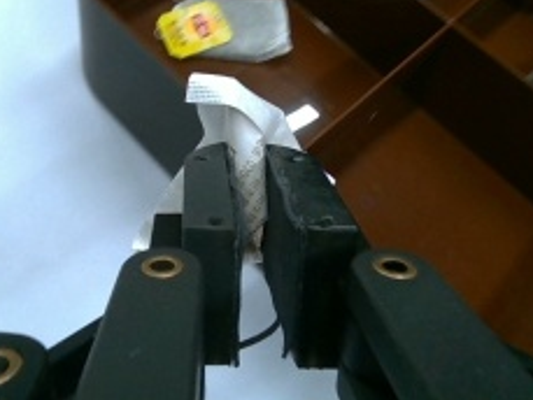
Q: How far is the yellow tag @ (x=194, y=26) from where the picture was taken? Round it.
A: approximately 10in
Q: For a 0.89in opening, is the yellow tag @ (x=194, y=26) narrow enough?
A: no
